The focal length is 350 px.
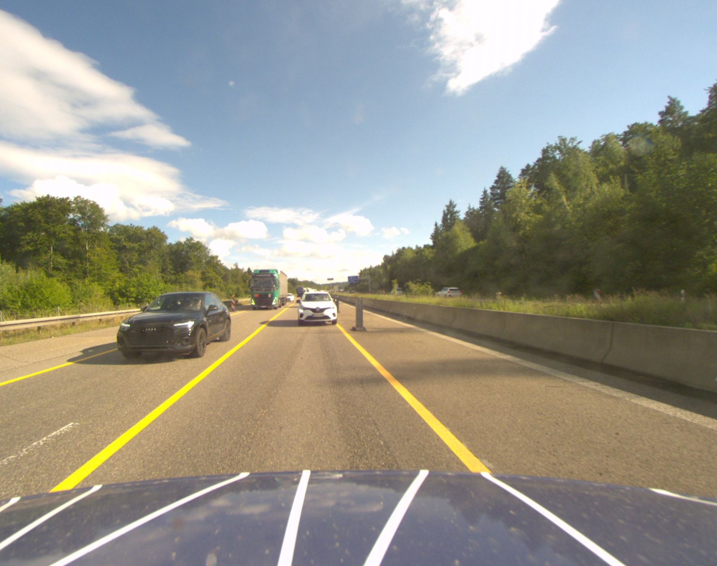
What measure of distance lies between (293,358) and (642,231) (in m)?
34.6

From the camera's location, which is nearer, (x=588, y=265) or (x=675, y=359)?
(x=675, y=359)

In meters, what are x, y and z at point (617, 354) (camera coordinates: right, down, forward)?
(4.55, 1.32, 7.03)

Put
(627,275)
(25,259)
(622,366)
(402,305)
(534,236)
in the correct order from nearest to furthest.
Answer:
1. (622,366)
2. (402,305)
3. (627,275)
4. (534,236)
5. (25,259)

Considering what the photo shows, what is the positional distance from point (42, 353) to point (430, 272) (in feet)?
257

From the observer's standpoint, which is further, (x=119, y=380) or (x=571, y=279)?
(x=571, y=279)

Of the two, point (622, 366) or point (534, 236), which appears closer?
point (622, 366)

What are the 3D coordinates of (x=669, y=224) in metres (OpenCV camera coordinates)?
(23.97, -4.49, 31.91)

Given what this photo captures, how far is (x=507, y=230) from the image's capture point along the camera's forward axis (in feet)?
165

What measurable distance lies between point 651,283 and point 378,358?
3228 centimetres

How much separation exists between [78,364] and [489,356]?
10038 millimetres

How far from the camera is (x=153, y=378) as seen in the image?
643 cm

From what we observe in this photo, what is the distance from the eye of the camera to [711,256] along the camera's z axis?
1178 inches

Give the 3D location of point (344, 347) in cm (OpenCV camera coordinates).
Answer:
(-53, 193, 1030)

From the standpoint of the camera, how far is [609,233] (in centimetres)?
3809

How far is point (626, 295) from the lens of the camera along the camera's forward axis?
34.0 metres

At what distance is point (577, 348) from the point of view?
26.0 feet

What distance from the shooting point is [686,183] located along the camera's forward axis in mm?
31323

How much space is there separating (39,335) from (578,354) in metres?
17.1

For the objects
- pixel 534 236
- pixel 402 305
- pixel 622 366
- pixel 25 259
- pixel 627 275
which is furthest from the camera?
pixel 25 259

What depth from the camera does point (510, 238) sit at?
49344 mm

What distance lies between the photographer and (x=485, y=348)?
10.0 metres

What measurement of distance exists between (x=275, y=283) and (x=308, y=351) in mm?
23352
